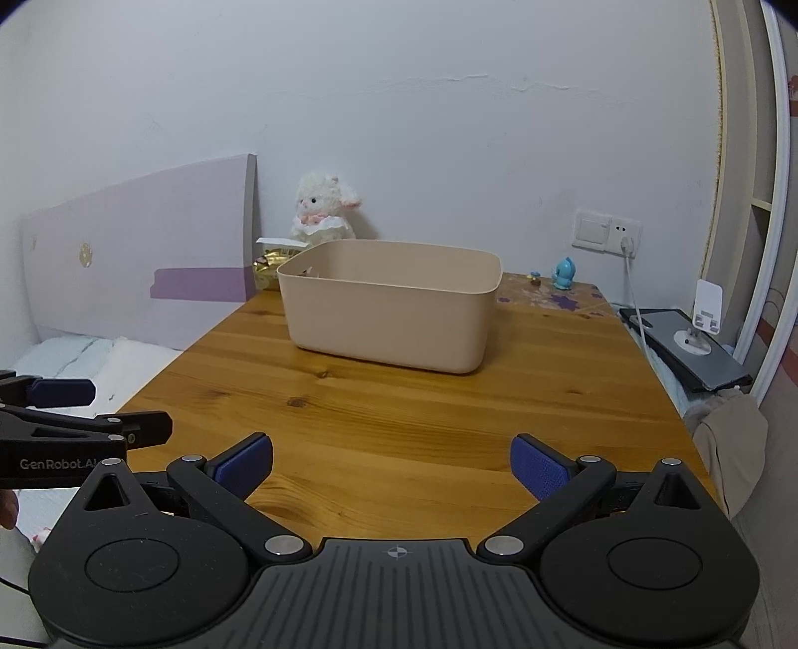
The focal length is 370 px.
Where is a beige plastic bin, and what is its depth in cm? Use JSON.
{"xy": [414, 305], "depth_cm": 42.8}
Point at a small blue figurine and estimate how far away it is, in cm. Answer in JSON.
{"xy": [563, 273], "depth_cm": 75.7}
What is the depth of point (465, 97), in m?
0.678
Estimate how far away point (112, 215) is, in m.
0.895
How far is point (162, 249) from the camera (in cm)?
90.5
